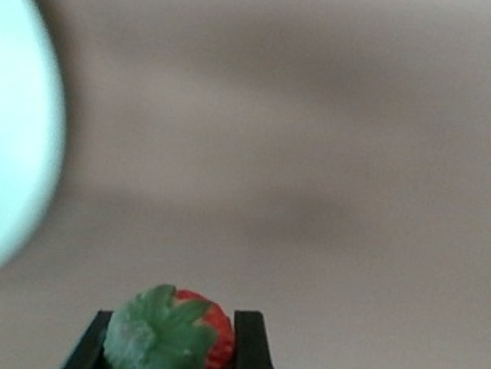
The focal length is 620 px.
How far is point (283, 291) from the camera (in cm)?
28.2
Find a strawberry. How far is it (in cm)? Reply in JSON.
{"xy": [167, 348], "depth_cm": 13.3}
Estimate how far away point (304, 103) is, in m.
0.255
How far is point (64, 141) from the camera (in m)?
0.275
